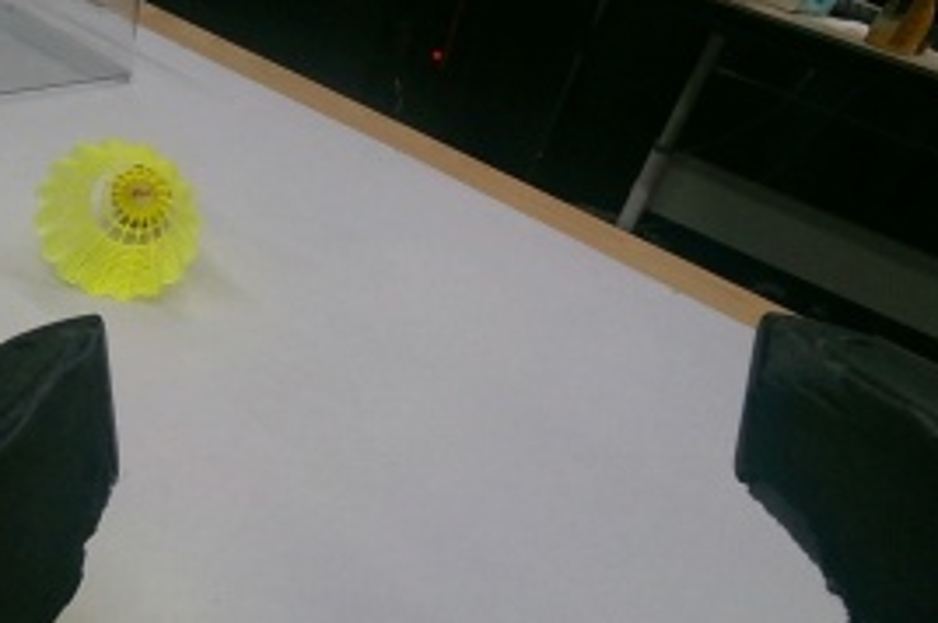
Prompt: Set the gripper width for the yellow shuttlecock @ [117, 215]: how wide is it in millimetres?
Response: about 62 millimeters

Prompt: Find the distance between the yellow shuttlecock @ [117, 215] and the camera. Answer in millimetres.
Response: about 304 millimeters

